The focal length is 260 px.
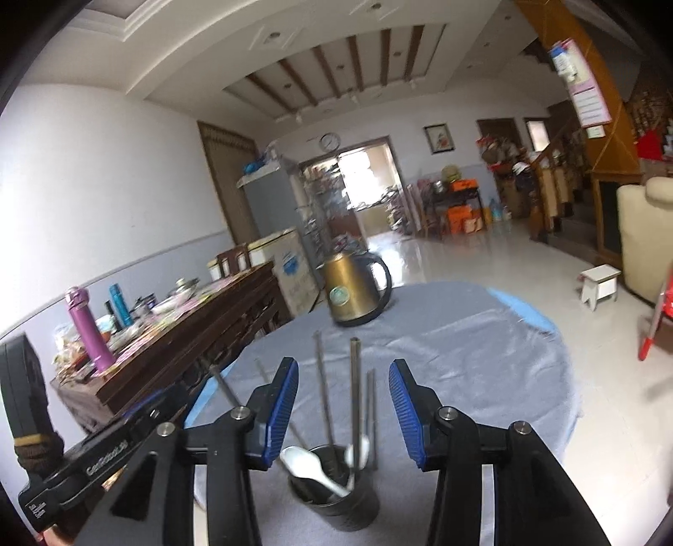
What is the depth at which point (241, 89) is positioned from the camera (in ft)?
7.075

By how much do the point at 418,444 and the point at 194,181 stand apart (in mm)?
2788

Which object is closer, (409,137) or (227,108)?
(227,108)

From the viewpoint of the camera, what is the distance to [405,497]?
9.42 inches

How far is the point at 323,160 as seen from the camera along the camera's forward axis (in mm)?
4381

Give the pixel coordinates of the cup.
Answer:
[337, 496]

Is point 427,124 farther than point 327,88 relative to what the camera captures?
Yes

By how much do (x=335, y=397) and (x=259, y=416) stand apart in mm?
422

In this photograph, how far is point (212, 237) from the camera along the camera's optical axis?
2.281 metres

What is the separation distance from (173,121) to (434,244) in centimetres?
383.8

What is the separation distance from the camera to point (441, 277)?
2500mm

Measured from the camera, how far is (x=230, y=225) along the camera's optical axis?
2.633 m

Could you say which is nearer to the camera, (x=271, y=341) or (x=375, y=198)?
(x=271, y=341)

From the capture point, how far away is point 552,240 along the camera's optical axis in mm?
2173

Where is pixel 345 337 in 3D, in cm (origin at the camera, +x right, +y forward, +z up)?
(1.2, 68.4, -11.0)

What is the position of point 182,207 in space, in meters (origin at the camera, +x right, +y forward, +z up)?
(-1.419, 1.908, 0.797)

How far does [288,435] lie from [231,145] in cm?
369.6

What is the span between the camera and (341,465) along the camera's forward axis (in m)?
0.241
